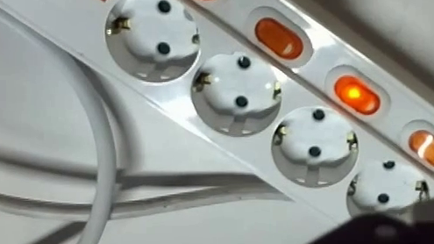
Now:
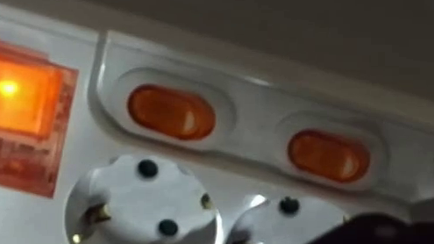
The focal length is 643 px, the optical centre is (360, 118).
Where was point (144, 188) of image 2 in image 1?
[157, 17]
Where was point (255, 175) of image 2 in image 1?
[231, 34]
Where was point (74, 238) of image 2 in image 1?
[108, 31]
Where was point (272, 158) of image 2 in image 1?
[244, 27]
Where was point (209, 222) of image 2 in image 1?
[191, 54]
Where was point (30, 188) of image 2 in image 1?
out of view
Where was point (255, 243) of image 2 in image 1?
[214, 78]
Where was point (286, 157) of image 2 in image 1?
[253, 30]
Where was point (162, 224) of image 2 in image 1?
[160, 44]
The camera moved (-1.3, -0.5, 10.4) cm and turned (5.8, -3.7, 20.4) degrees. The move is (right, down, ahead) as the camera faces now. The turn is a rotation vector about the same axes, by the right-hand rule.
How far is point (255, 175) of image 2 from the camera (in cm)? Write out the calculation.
In image 1: (231, 34)
Lens distortion: small
Corrected for the turn = (231, 34) rotated by (-5.8, 3.7, -20.4) degrees = (264, 141)
Disparity in y = 141 - 175 = -34 px
Pixels from centre = 141 - 118 = 23 px
Depth = (focal length · move down - pixels from centre · move ahead) / disparity = (643 · (-0.5) - 23 · 10.4) / (-34) = (-321.5 - 239.2) / (-34) = -560.7 / (-34) = 16.5 cm
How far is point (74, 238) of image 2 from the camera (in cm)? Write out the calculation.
In image 1: (108, 31)
Lens distortion: small
Corrected for the turn = (108, 31) rotated by (-5.8, 3.7, -20.4) degrees = (152, 180)
Disparity in x = 152 - 74 = 78 px
Pixels from centre = 152 - 360 = -208 px
Depth = (focal length · move right - pixels from centre · move ahead) / disparity = (643 · (-1.3) - (-208) · 10.4) / 78 = (-835.9 - (-2163.2)) / 78 = 1327.3 / 78 = 17.0 cm
